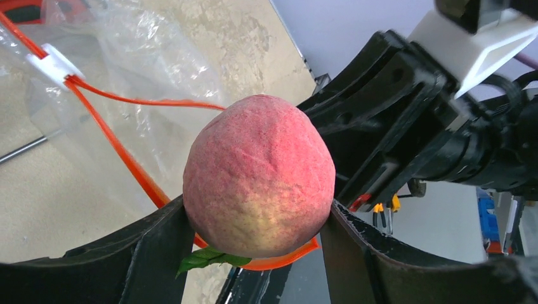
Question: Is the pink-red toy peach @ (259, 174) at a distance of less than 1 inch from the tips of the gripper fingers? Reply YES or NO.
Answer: NO.

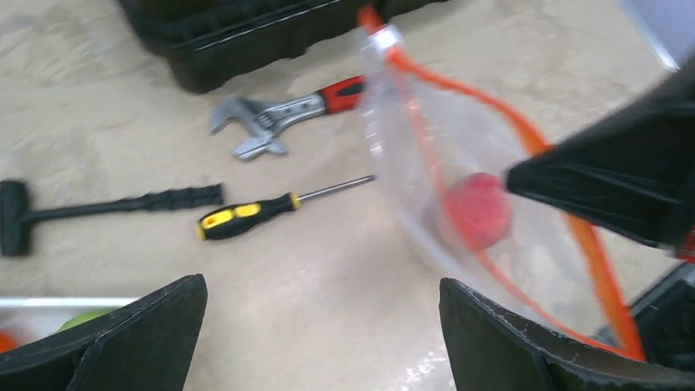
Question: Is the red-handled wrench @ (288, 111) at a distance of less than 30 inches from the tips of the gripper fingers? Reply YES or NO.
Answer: YES.

